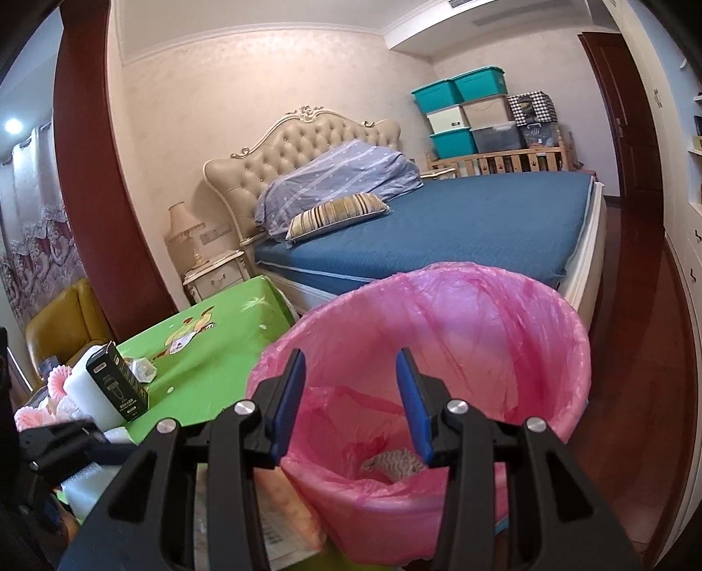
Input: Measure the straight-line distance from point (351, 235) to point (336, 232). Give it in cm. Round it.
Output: 18cm
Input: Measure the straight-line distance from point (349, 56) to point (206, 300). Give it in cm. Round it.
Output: 321cm
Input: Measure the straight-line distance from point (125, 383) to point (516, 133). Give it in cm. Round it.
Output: 317cm
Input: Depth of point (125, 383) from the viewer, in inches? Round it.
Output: 8in
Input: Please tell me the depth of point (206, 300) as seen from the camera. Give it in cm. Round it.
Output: 53cm
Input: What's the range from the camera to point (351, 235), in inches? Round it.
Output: 46in
